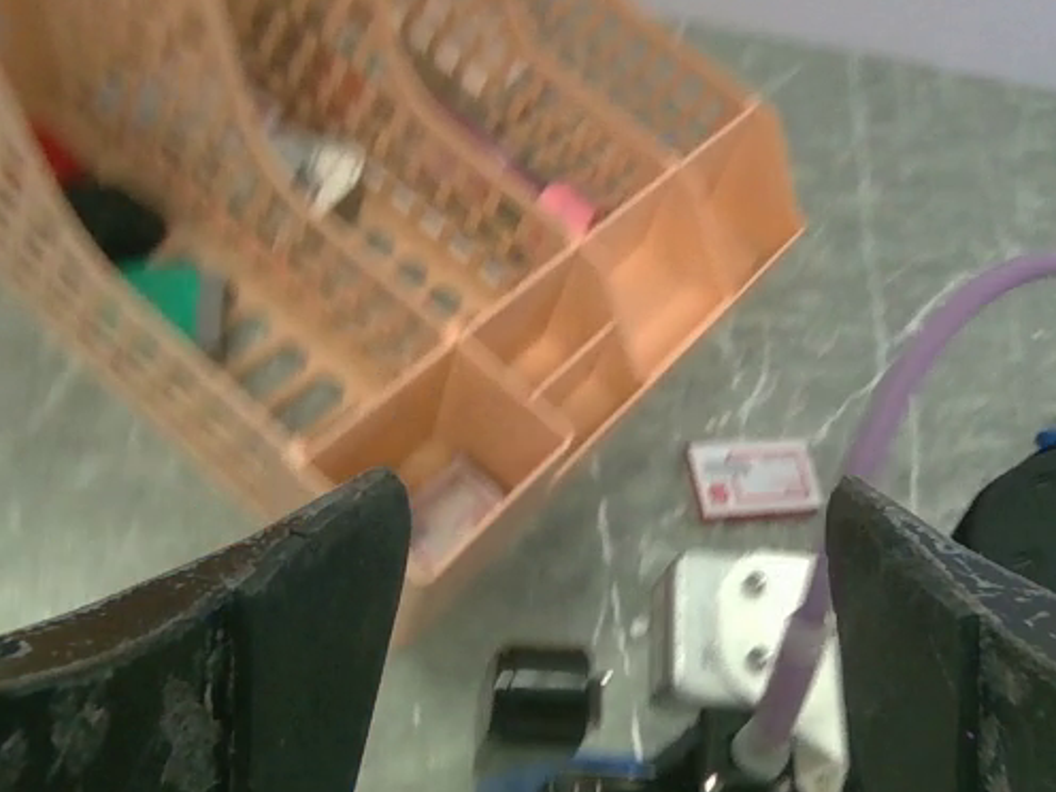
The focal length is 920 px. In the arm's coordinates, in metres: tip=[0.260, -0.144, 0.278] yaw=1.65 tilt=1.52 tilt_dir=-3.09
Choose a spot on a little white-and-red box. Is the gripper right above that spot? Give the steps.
Little white-and-red box: pixel (752, 473)
Where the gripper would land: (475, 683)
Gap right in the image ≈ 0.154 m
Gap up in the image ≈ 0.166 m
Image right, in the arm's axes = (cos(yaw), sin(yaw)) = (cos(1.65), sin(1.65)) = (-0.079, 0.997)
Image up, in the arm's axes = (-sin(yaw), cos(yaw)) = (-0.997, -0.079)
Move = gap right * image right + gap up * image up = 0.154 * (-0.079, 0.997) + 0.166 * (-0.997, -0.079) = (-0.178, 0.140) m
New position = tip + move = (0.260, -0.144) + (-0.178, 0.140) = (0.082, -0.004) m
Length of the move = sqrt((-0.178)^2 + 0.140^2) = 0.226 m
Lined up (within 0.02 m)? 0.226 >= 0.02, so no
